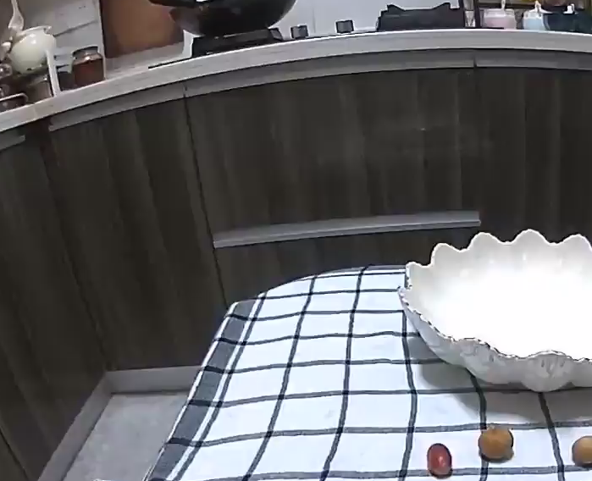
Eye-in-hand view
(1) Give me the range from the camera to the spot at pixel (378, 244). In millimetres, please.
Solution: 1123 mm
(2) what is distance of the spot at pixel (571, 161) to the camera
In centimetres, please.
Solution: 100.4 cm
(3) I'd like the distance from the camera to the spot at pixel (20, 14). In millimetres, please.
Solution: 1464 mm
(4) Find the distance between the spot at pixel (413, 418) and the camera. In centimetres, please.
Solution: 42.0 cm
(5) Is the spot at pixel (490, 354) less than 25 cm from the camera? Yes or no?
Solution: No
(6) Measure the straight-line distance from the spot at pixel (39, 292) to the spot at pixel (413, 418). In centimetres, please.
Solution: 94.7 cm
